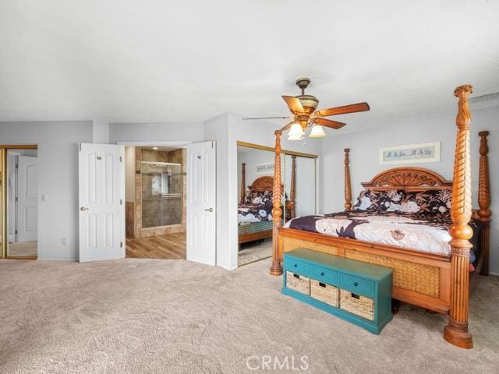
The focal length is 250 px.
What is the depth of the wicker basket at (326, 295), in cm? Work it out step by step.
Endpoints: (310, 288), (338, 298)
Actual size ≈ 30.5 cm
Size in pixels = √((338 − 310)² + (298 − 288)²) = 30 px
Distance from the camera = focal length × actual size ÷ size in pixels = 250 × 30.5 ÷ 30 = 254.2 cm
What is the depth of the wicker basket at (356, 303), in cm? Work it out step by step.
Endpoints: (339, 297), (374, 311)
Actual size ≈ 33.8 cm
Size in pixels = √((374 − 339)² + (311 − 297)²) = 38 px
Distance from the camera = focal length × actual size ÷ size in pixels = 250 × 33.8 ÷ 38 = 222.4 cm
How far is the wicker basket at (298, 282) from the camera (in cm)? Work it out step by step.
Endpoints: (286, 279), (310, 287)
Actual size ≈ 27.9 cm
Size in pixels = √((310 − 286)² + (287 − 279)²) = 25 px
Distance from the camera = focal length × actual size ÷ size in pixels = 250 × 27.9 ÷ 25 = 279.0 cm
